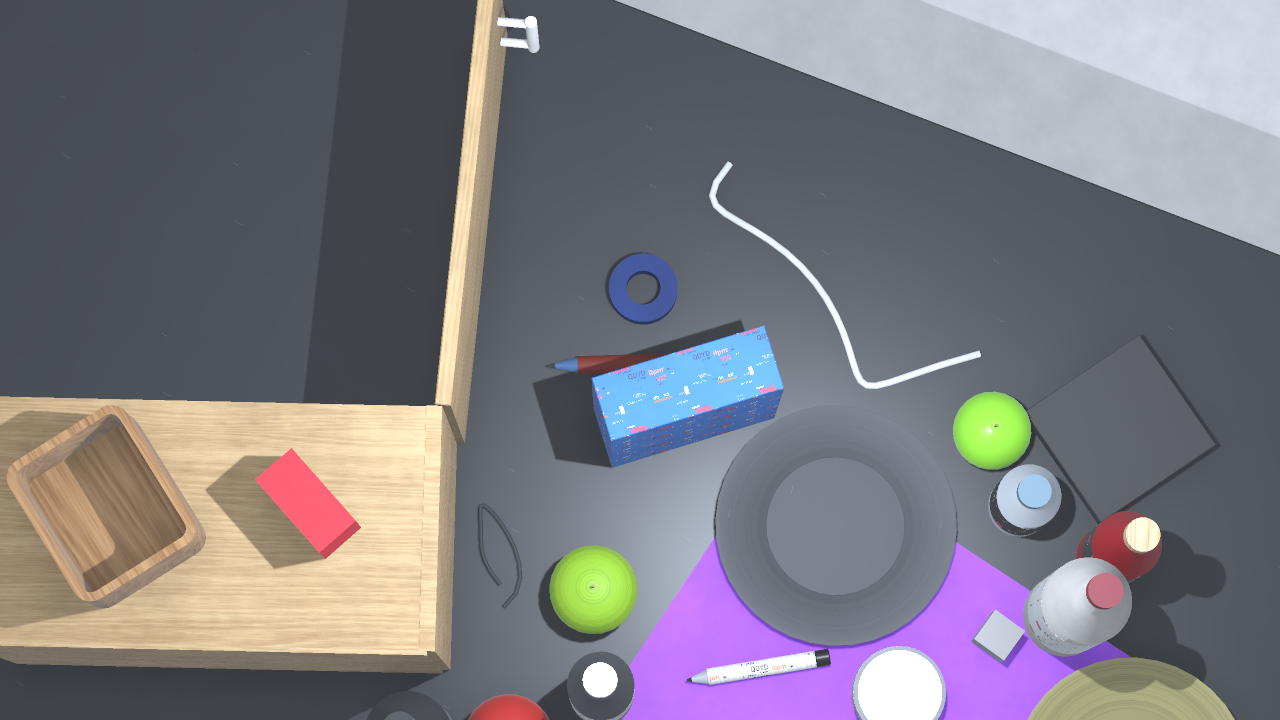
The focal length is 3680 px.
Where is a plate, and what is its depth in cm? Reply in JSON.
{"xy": [836, 525], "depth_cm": 342.4}
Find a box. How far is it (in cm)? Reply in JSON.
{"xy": [1119, 429], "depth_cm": 342.1}
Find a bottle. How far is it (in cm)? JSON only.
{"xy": [1124, 543], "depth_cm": 321.8}
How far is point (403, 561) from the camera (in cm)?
313.9
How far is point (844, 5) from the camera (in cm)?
428.0
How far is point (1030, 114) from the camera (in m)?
4.26
